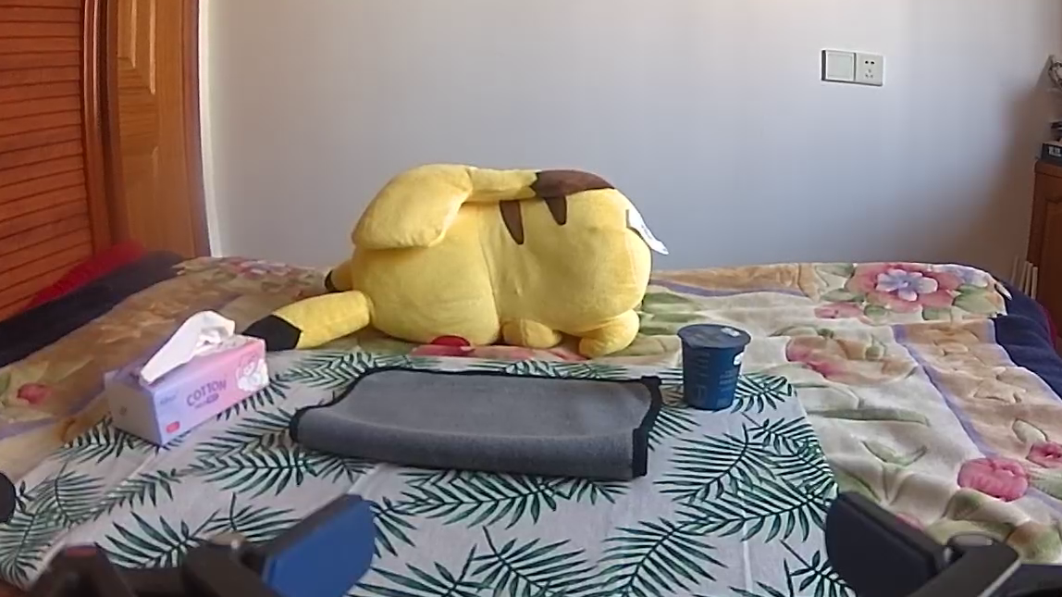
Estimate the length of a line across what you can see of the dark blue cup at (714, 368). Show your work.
True size: about 8.1 cm
Opposite edges: (714, 324), (714, 410)
Apparent size = 410 - 324 = 86 px
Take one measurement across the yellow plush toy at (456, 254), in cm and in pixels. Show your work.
True size: about 21.8 cm
Opposite edges: (455, 336), (458, 166)
Apparent size = sqrt((458 - 455)^2 + (336 - 166)^2) = 170 px
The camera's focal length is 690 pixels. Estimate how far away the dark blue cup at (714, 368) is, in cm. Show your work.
Depth = focal length * true size / apparent size = 690 * 8.1 / 86 = 65.0 cm
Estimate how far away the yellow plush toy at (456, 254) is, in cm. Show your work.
Depth = focal length * true size / apparent size = 690 * 21.8 / 170 = 88.5 cm
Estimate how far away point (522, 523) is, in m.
0.457
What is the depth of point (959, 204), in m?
1.721
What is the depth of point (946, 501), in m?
0.505
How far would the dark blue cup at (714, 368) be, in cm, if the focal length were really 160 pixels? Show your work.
Depth = focal length * true size / apparent size = 160 * 8.1 / 86 = 15.1 cm
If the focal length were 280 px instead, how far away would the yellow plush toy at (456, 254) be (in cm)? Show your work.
Depth = focal length * true size / apparent size = 280 * 21.8 / 170 = 35.9 cm
